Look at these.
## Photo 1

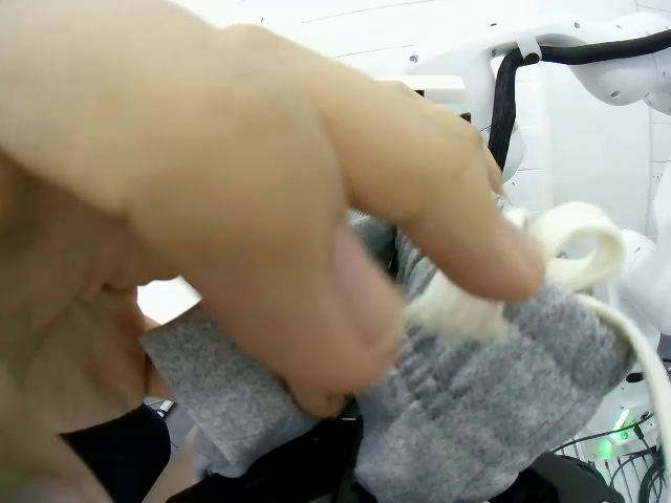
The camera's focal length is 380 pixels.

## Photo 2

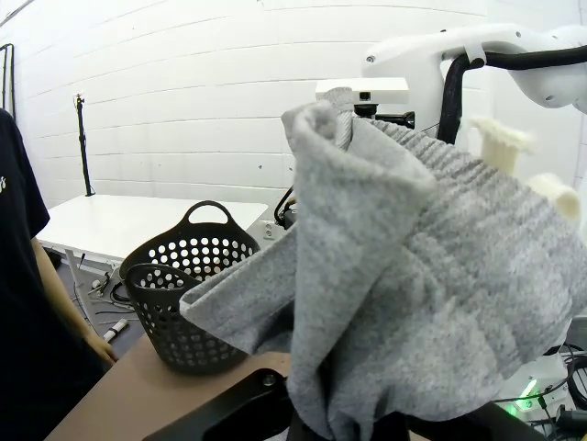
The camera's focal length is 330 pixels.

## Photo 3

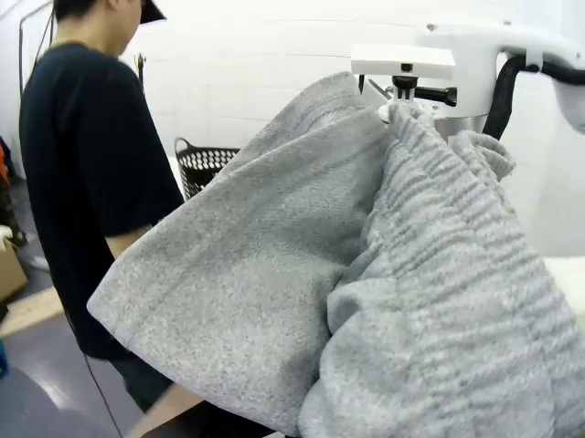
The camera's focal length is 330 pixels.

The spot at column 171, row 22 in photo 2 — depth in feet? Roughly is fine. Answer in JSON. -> {"value_ft": 5}
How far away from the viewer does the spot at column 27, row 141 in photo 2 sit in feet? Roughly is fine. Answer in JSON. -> {"value_ft": 7}
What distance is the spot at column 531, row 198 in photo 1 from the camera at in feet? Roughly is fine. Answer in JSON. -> {"value_ft": 5}
